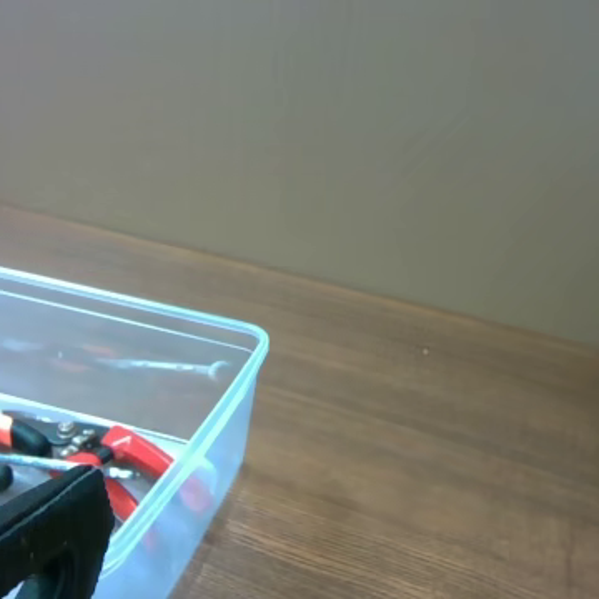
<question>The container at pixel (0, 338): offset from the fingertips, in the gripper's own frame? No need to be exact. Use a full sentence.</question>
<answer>You'd move 26 cm to the left, 11 cm down and 26 cm forward.</answer>
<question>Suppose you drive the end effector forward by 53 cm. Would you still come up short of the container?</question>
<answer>Nope.</answer>
